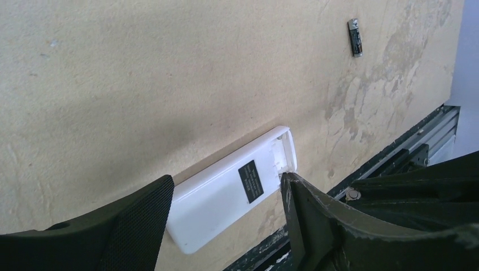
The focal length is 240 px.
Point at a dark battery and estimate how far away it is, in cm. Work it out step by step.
Pixel: (356, 43)
Opposite edges: (352, 19), (358, 56)
Span in pixels = √((358 − 352)² + (56 − 19)²) = 37 px
Real span ≈ 4.2 cm
Depth = focal length × real span ÷ span in pixels = 240 × 4.2 ÷ 37 = 27.2 cm
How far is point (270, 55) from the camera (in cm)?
21.3
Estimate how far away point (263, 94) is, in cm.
21.6
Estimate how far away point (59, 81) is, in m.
0.13
